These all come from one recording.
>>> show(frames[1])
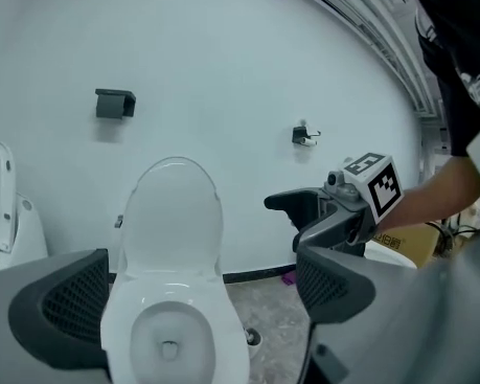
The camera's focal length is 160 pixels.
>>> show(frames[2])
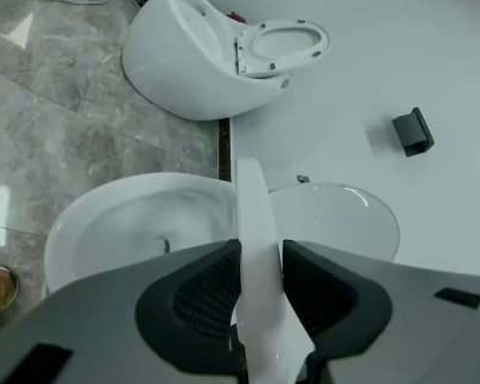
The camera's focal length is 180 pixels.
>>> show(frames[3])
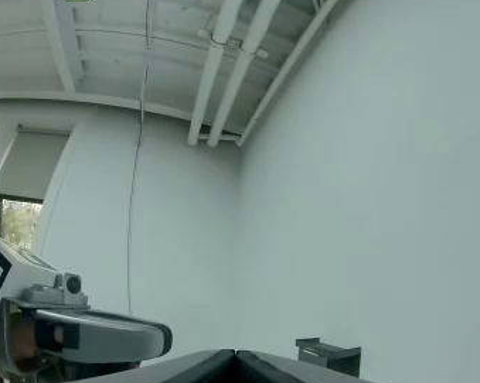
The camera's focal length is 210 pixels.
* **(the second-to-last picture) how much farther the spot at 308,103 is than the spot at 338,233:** 37.9 cm
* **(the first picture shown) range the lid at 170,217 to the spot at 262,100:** 83.3 cm
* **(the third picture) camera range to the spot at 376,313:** 44.4 cm
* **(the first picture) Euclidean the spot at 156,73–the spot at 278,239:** 129.6 cm
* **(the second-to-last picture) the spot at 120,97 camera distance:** 60.5 cm
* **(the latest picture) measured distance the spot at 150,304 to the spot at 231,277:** 63.3 cm
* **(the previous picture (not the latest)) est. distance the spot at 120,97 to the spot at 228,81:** 46.2 cm
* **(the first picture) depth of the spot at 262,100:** 87.4 cm
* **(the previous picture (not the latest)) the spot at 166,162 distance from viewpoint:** 80.1 cm
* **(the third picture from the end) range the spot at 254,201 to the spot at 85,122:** 105.2 cm
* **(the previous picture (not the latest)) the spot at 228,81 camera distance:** 57.6 cm
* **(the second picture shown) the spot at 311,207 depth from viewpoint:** 51.1 cm
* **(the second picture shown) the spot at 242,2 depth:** 76.0 cm
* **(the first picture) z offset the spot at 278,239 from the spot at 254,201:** 15.6 cm
